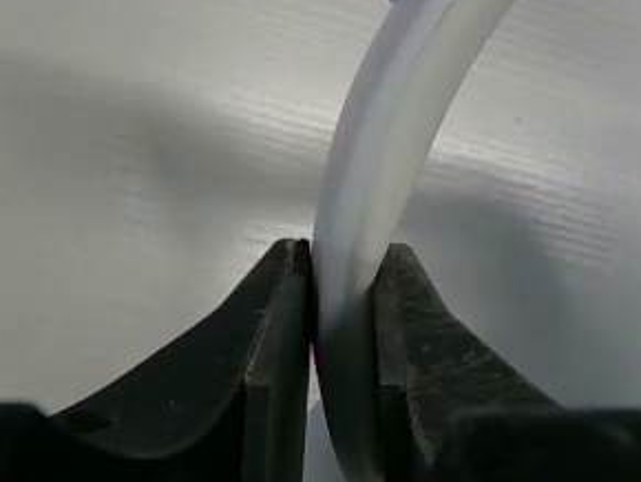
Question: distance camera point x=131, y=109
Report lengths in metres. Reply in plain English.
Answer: The distance from the camera to point x=131, y=109 is 0.228 m.

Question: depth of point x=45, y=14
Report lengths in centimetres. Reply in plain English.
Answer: Point x=45, y=14 lies at roughly 22.6 cm from the camera.

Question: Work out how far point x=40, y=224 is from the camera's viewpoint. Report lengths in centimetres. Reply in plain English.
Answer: From the viewpoint of this photo, point x=40, y=224 is 21.7 cm away.

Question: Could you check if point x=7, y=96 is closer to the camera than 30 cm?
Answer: yes

